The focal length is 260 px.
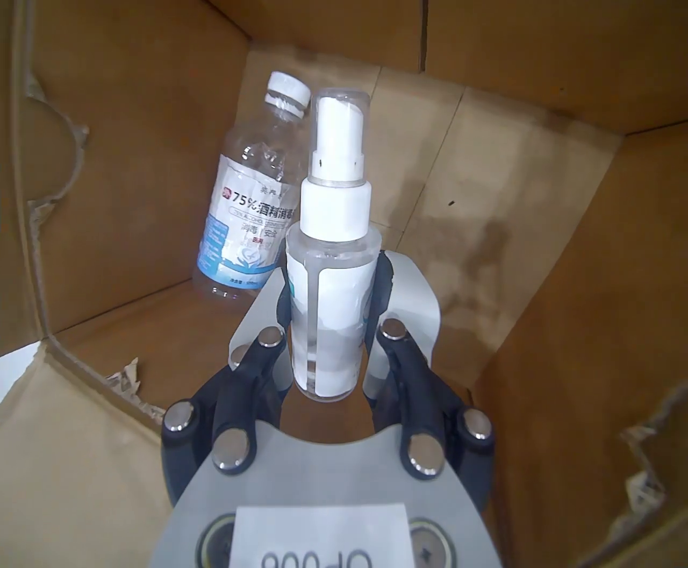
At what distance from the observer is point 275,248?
0.21 m

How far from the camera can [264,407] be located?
0.240 ft

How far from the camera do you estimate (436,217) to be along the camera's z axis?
20.1 centimetres

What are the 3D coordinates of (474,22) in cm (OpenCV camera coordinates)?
(6.8, -11.9, 10.7)

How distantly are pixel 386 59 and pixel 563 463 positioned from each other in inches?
10.17

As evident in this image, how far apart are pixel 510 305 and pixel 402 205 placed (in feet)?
0.39

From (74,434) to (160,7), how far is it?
0.793 ft

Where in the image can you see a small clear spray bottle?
[329, 302]

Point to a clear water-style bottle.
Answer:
(247, 210)

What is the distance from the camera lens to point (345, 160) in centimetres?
8.8

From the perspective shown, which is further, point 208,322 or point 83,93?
point 208,322

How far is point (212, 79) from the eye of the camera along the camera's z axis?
184 mm

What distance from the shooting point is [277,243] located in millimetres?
207

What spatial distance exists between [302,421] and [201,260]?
13.9 cm

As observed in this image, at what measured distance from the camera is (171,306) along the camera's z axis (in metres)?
0.21

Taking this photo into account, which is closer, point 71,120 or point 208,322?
point 71,120

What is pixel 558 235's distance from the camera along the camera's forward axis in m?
0.18

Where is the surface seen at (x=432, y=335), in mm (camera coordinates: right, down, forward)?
(38, 21, 93)

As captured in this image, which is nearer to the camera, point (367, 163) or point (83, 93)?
point (83, 93)
